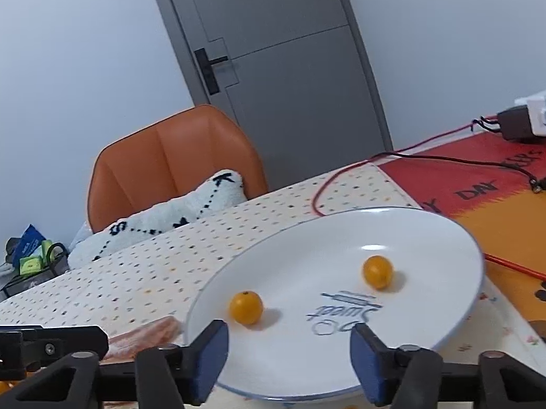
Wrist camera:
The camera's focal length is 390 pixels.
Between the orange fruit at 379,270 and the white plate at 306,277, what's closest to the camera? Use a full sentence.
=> Between the orange fruit at 379,270 and the white plate at 306,277, the lens is nearest to the orange fruit.
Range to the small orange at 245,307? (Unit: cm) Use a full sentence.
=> The small orange at 245,307 has a depth from the camera of 28.5 cm.
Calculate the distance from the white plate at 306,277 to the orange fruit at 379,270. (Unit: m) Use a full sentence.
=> The direct distance between the white plate at 306,277 and the orange fruit at 379,270 works out to 0.075 m.
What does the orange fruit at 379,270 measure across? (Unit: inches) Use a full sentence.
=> The span of the orange fruit at 379,270 from edge to edge is 0.9 in.
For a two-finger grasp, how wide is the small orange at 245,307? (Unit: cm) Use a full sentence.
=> The true width of the small orange at 245,307 is 2.5 cm.
